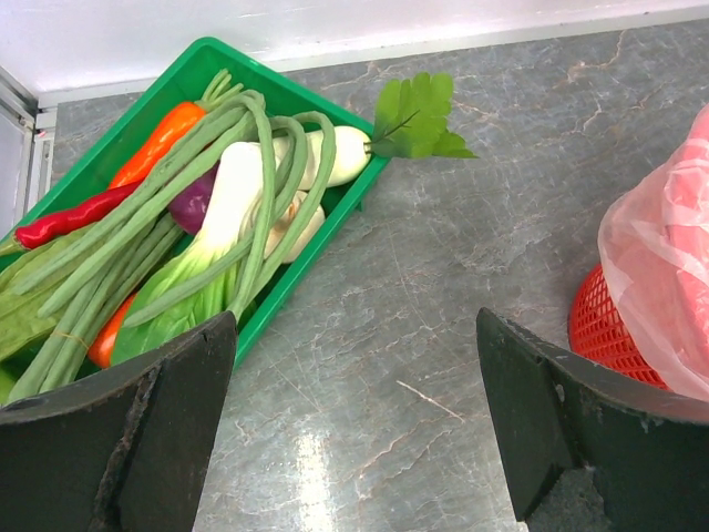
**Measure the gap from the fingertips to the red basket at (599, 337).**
About 0.261 m

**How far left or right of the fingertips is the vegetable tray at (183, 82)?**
0.181 m to the left

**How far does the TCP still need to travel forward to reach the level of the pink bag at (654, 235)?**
About 0.068 m

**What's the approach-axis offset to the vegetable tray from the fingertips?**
About 0.357 m

